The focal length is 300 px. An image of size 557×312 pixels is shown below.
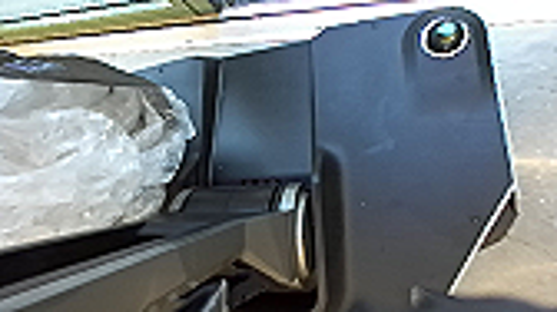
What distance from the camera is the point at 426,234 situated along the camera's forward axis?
0.35 m

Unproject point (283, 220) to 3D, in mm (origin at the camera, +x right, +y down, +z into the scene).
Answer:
(6, 74, 342)

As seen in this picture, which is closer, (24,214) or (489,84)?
(24,214)

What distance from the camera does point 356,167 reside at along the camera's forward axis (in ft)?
1.26

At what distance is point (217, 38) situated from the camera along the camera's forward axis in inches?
30.97

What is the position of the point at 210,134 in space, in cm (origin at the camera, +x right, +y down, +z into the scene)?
(-11.2, -3.6, 49.9)

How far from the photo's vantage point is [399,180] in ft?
1.21

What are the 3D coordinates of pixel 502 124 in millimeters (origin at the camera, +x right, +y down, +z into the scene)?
(256, -36, 342)

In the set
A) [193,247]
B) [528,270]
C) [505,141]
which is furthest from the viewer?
[528,270]

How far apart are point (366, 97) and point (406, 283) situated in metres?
0.23

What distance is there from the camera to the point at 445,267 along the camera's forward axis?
1.117ft

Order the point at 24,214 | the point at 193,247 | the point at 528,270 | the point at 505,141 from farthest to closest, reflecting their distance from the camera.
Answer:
the point at 528,270 → the point at 505,141 → the point at 24,214 → the point at 193,247

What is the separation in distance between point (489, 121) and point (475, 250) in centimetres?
14.9

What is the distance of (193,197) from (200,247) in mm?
181

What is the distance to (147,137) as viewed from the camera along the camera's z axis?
37.7 centimetres

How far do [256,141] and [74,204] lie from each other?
9.93 inches

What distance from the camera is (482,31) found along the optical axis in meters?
0.36

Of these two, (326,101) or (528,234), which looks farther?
(528,234)

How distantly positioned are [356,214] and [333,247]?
50 mm

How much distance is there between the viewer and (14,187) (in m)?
0.25

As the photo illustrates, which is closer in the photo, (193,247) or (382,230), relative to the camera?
(193,247)

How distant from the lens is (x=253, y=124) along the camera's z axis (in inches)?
18.64

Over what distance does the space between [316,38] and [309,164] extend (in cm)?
18.5
